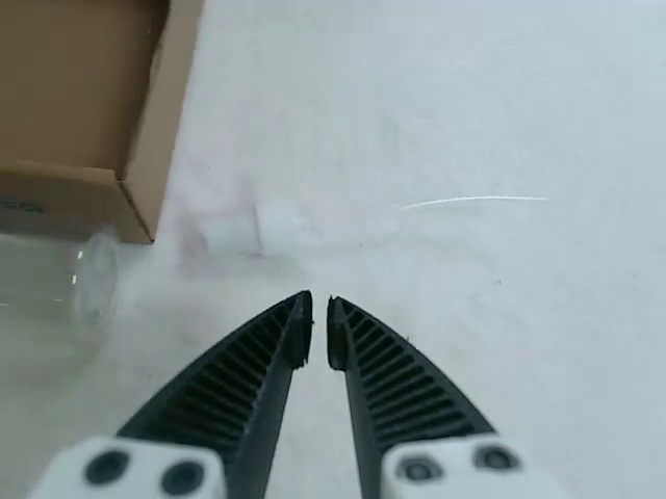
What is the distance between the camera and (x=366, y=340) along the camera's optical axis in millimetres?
116

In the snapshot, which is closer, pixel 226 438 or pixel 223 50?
pixel 226 438

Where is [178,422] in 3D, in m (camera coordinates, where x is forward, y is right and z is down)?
(0.088, -0.031, 0.032)

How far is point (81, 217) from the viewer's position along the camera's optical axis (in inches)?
6.90

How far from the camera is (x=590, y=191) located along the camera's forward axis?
0.860 ft

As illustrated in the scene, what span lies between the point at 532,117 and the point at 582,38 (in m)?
0.085

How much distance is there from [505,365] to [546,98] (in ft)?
0.545

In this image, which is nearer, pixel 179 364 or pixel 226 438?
pixel 226 438

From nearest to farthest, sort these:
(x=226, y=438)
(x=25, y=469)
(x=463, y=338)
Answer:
(x=226, y=438)
(x=25, y=469)
(x=463, y=338)

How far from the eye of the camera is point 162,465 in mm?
73

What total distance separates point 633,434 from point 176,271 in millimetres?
217

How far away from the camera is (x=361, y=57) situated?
0.882ft

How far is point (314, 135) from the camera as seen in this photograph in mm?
245

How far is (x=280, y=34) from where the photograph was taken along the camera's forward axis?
26.8 centimetres

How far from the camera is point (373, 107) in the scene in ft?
0.843

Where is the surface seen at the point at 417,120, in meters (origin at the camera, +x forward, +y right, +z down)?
(0.258, 0.041, -0.071)

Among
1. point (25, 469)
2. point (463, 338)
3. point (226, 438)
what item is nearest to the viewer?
point (226, 438)

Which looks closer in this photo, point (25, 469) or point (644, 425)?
point (25, 469)

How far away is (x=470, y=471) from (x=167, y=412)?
0.184ft

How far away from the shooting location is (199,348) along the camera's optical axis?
19.4 centimetres

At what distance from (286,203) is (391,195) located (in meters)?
0.053

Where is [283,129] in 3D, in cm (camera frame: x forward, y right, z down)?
(24.3, -3.1, -6.2)

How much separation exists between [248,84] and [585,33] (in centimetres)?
22.6
